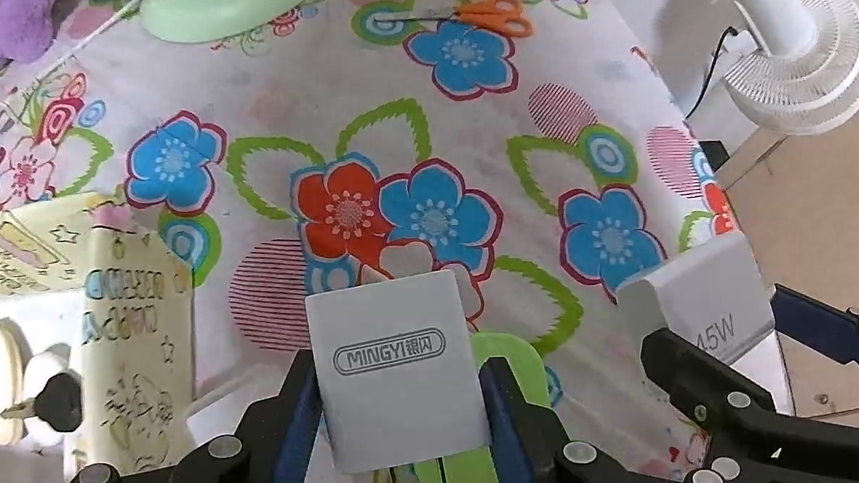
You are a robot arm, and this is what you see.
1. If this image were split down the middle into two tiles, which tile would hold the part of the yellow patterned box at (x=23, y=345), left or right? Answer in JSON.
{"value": "left"}
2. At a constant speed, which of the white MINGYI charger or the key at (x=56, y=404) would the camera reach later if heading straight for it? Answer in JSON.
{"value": "the key"}
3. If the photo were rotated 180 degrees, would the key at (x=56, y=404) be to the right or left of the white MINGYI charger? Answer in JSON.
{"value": "right"}
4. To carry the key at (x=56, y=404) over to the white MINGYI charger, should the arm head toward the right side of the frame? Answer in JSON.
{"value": "yes"}
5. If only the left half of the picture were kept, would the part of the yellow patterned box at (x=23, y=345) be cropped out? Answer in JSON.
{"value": "no"}
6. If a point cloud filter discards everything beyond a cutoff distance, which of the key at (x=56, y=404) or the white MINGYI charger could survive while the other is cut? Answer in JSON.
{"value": "the white MINGYI charger"}
